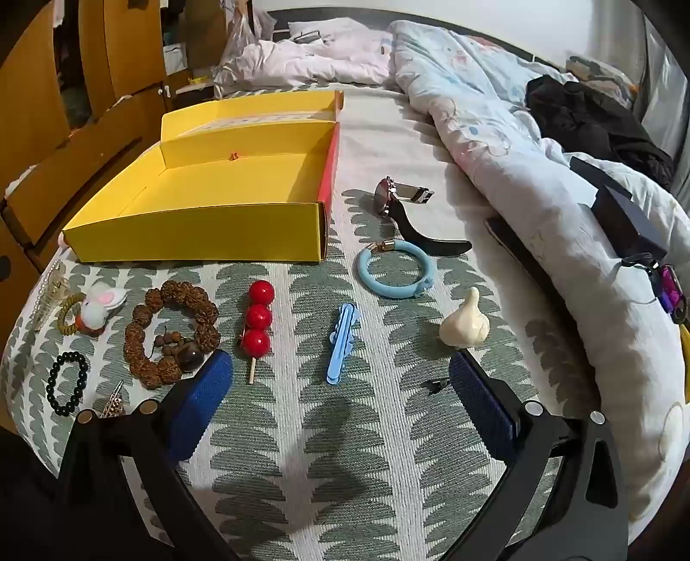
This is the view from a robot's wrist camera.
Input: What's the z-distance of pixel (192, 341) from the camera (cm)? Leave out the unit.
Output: 17.1
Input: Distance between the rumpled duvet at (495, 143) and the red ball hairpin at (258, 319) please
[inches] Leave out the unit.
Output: 15.7
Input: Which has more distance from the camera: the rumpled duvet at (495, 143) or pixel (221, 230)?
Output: rumpled duvet at (495, 143)
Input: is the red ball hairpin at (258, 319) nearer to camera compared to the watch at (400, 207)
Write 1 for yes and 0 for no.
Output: 1
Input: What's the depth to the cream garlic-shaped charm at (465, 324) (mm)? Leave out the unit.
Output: 154
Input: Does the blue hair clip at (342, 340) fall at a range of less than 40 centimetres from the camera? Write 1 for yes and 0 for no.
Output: 1
